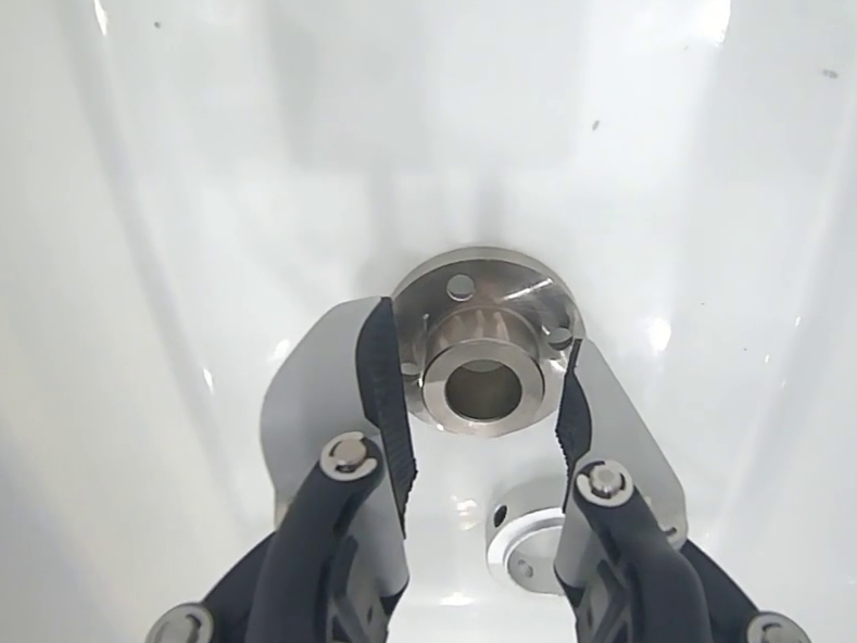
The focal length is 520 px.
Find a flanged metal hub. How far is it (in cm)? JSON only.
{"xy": [488, 323], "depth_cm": 12.6}
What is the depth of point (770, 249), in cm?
13.5
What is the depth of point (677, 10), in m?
0.107
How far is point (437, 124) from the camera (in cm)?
11.7
